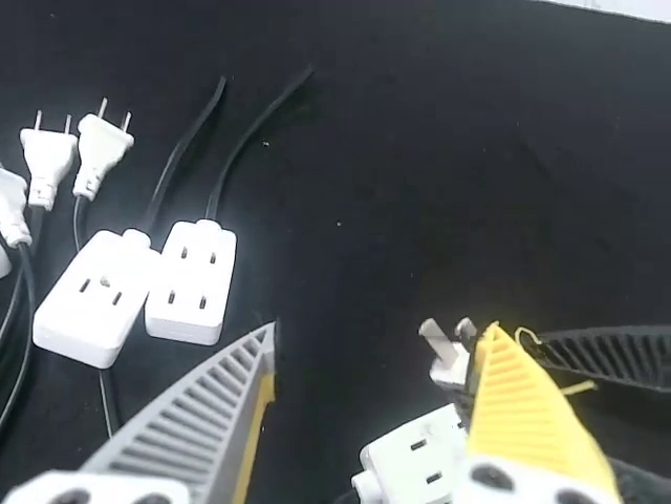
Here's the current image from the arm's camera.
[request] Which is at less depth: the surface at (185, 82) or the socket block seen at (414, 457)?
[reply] The socket block seen at (414, 457), by the look of it.
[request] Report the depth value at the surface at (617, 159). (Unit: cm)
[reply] That's 34.1 centimeters.
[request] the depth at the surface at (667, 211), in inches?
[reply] About 12.7 inches.
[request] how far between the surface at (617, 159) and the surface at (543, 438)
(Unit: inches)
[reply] roughly 12.9 inches
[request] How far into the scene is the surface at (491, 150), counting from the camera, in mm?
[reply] 316 millimeters or so.
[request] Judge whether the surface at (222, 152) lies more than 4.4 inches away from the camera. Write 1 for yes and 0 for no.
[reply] 1
